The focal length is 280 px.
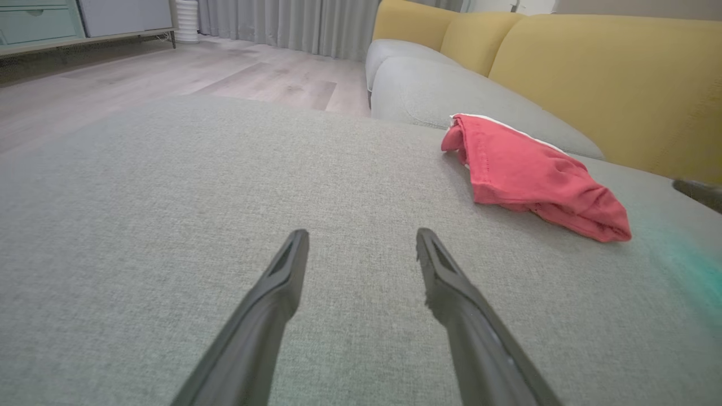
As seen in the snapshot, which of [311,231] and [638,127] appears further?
[638,127]

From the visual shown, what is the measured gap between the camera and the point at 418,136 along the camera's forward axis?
0.378 meters

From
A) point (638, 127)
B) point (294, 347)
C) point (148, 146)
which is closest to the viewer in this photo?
point (294, 347)

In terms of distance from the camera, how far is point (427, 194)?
0.839 ft

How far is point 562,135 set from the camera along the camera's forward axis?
0.677 m

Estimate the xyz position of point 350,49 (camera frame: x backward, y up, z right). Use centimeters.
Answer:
(-326.2, 197.9, -12.1)

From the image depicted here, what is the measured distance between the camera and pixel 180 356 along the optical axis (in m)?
0.133

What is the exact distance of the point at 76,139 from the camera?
266mm

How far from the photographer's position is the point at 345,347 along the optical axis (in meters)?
0.147

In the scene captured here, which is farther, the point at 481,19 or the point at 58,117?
the point at 481,19

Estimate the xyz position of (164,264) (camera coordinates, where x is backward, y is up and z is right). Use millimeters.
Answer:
(-165, -30, -119)

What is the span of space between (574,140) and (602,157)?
0.089 meters

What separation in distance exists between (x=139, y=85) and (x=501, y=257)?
194.1 centimetres

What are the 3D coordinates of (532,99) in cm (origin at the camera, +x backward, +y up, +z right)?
(-108.7, 46.4, 68.8)

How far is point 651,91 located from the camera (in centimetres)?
63.3

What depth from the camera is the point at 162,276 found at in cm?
15.9

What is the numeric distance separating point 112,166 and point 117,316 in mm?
157

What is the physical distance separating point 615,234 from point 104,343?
0.370 metres

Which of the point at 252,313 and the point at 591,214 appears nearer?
the point at 252,313

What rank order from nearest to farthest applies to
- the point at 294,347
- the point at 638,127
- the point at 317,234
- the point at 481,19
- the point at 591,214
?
1. the point at 294,347
2. the point at 317,234
3. the point at 591,214
4. the point at 638,127
5. the point at 481,19

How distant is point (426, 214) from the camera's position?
0.233 metres

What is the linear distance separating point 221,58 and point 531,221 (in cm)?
273.7

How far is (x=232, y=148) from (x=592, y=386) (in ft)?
1.095
